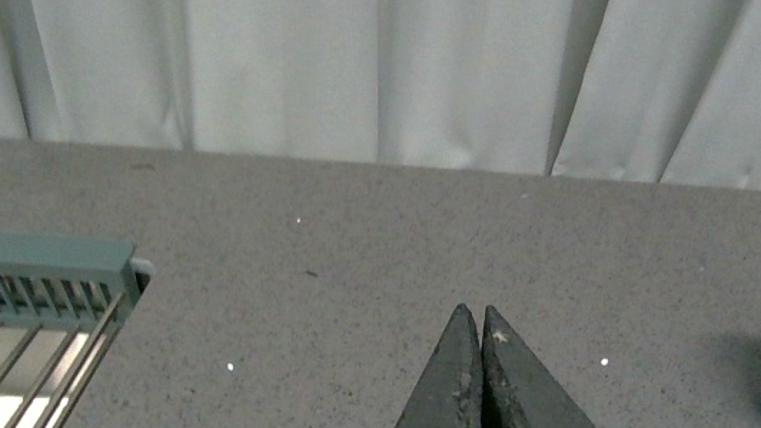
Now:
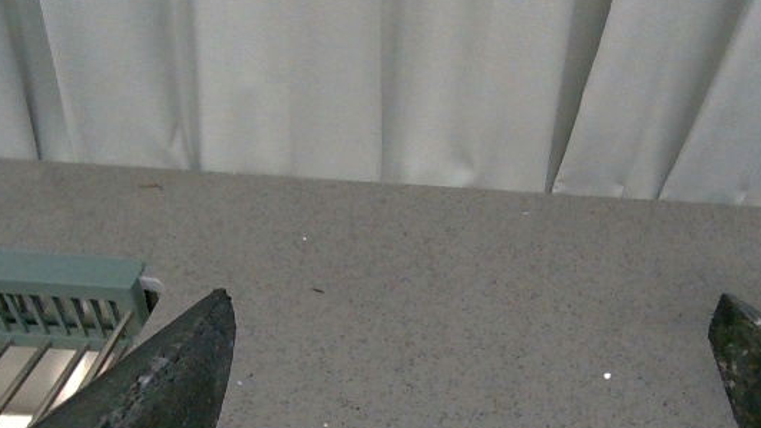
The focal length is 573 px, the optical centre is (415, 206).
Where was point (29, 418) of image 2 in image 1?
[20, 399]
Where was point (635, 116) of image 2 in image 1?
[638, 97]
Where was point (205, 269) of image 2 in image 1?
[197, 251]
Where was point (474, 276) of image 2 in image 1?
[470, 260]
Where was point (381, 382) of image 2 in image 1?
[374, 367]
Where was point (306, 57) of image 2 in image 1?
[301, 35]
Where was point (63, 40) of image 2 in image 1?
[51, 16]
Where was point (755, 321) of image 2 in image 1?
on the gripper
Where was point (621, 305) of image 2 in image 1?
[620, 290]
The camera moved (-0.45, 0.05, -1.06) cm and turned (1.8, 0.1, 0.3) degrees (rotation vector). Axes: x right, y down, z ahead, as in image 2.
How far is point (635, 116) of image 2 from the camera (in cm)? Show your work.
Same point in image 1: (638, 97)
Lens distortion: small
With the camera's turn undone = (638, 97) rotated by (-1.8, -0.1, -0.3) degrees = (635, 114)
Parallax in y = 114 - 116 = -2 px, too small to triangulate
Depth ≈ 60.6 cm
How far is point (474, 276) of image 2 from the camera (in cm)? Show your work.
Same point in image 1: (470, 260)
Lens distortion: small
With the camera's turn undone = (470, 260) rotated by (-1.8, -0.1, -0.3) degrees = (470, 278)
Parallax in x = 470 - 474 = -4 px, too small to triangulate
Depth ≈ 53.1 cm
